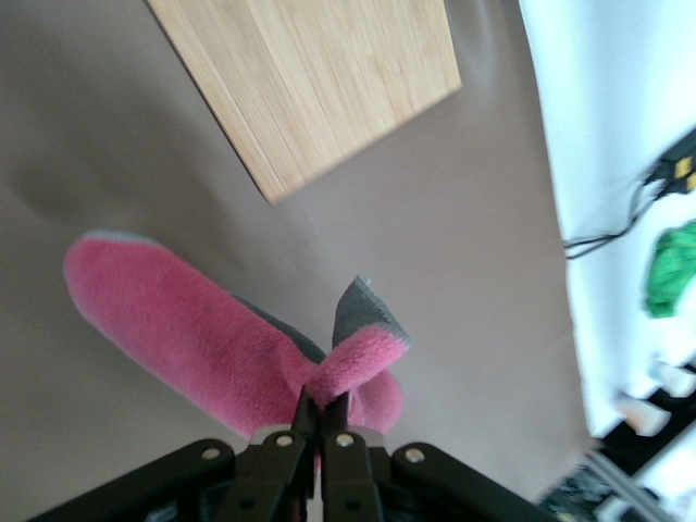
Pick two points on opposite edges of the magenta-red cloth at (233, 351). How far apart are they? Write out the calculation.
True size ~ 16.2 cm
Edges: (70, 292), (399, 412)
Size in the image = sqrt((399 - 70)**2 + (412 - 292)**2) = 350 px
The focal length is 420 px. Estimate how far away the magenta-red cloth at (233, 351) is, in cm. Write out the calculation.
Distance from the camera = focal length * true size / size in the image = 420 * 16.2 / 350 = 19.4 cm
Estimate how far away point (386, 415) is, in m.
0.170
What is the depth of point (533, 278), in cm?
66.6
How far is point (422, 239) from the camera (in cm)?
52.6
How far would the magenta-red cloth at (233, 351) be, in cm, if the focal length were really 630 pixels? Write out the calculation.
Distance from the camera = focal length * true size / size in the image = 630 * 16.2 / 350 = 29.2 cm
